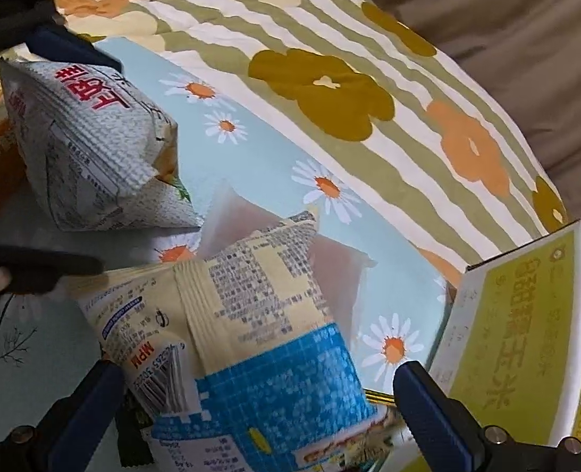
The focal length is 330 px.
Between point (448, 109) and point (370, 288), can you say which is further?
point (448, 109)

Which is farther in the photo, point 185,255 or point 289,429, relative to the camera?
point 185,255

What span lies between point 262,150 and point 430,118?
585 millimetres

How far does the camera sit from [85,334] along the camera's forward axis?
142 mm

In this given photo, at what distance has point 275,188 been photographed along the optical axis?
215 millimetres

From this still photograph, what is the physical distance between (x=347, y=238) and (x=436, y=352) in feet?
0.35

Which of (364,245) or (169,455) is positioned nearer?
(169,455)

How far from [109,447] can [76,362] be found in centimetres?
4.9

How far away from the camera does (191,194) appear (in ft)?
0.63

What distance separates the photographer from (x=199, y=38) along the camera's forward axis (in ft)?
1.68

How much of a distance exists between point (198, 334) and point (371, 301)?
0.14 metres

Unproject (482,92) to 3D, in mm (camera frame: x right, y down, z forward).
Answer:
(607, -460, 816)

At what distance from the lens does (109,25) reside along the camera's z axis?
0.45 metres

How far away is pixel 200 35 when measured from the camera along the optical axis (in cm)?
51.8

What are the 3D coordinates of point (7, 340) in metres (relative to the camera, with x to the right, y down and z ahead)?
(-0.156, 0.054, 0.122)

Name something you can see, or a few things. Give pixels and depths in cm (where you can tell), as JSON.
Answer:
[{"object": "silver snack bag", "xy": [85, 143], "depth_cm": 8.1}, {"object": "daisy tablecloth", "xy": [255, 122], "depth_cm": 23.4}, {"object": "cream-and-blue packet", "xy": [250, 367], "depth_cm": 8.5}, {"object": "green box", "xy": [527, 335]}]

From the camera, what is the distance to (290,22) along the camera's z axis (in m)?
0.63

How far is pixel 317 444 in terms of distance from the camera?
8.4 cm
